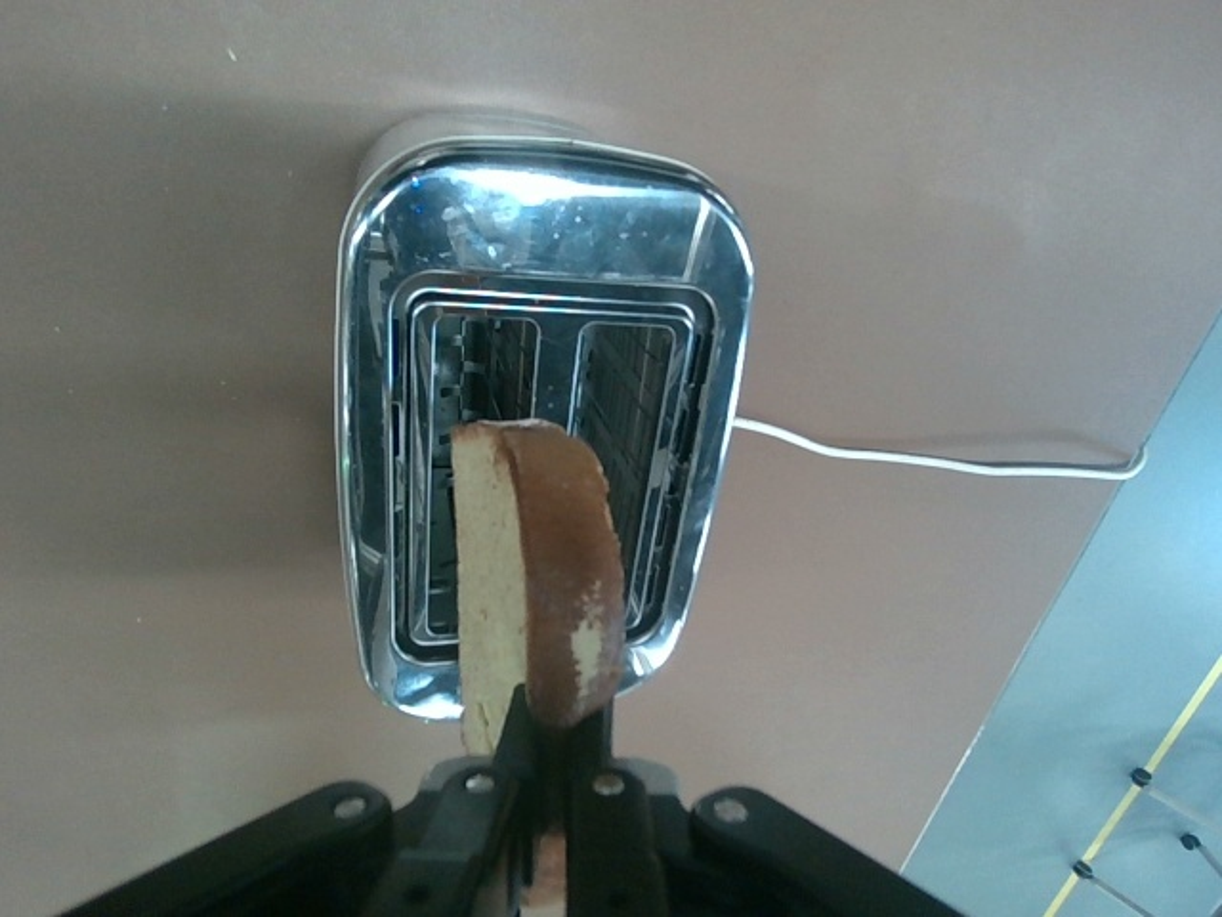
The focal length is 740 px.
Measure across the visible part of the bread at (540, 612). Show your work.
True size ≈ 6.2 cm
Edges: (535, 421), (544, 724)
Apparent size = √((544 - 535)² + (724 - 421)²) = 303 px
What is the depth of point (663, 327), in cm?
27.7
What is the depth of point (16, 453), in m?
0.403
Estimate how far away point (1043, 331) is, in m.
0.560
